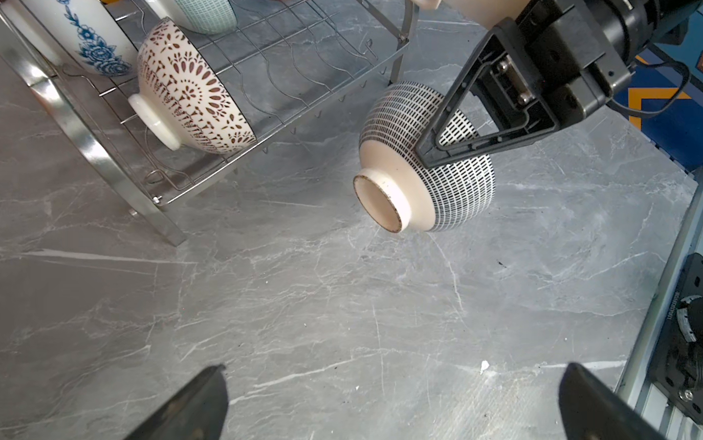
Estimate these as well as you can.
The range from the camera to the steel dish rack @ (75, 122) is 9.2 inches.
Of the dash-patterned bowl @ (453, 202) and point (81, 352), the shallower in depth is the dash-patterned bowl @ (453, 202).
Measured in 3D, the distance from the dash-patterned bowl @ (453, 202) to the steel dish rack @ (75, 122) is 9.4 inches.
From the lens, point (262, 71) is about 17.2 inches away.
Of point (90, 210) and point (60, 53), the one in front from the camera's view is point (60, 53).
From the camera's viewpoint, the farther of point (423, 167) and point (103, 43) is point (103, 43).
